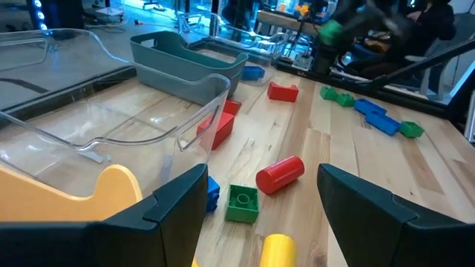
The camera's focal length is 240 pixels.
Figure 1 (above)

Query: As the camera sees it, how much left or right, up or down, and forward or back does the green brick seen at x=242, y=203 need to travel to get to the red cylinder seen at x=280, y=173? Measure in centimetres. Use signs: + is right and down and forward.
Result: [+4.4, -2.4, +4.1]
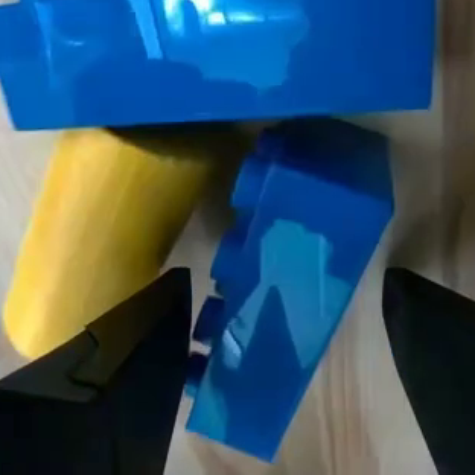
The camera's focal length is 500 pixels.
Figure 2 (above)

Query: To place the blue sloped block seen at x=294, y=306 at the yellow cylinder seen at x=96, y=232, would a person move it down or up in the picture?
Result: up
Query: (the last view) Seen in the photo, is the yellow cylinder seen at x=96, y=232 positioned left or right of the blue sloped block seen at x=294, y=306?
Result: left
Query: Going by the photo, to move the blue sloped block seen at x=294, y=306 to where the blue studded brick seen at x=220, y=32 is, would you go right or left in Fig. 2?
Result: left
